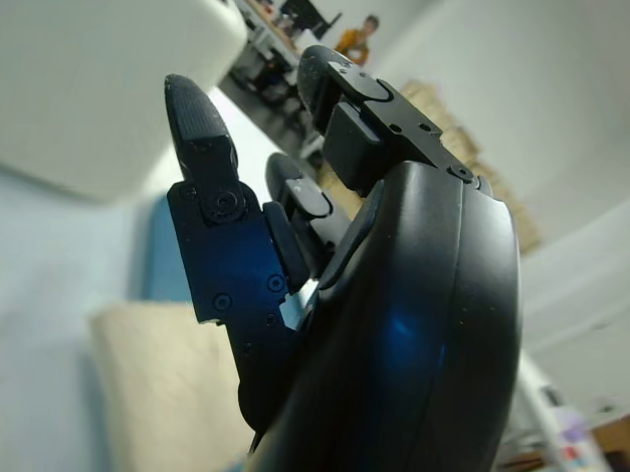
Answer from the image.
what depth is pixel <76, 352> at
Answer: The camera sees pixel <76, 352> at a depth of 17.1 centimeters.
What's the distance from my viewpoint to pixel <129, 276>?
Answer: The camera is separated from pixel <129, 276> by 22.2 centimeters.
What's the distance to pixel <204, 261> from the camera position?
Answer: Pixel <204, 261> is at a depth of 7.4 centimeters.
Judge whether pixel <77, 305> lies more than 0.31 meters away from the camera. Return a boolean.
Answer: false
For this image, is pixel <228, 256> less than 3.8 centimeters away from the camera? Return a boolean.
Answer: false
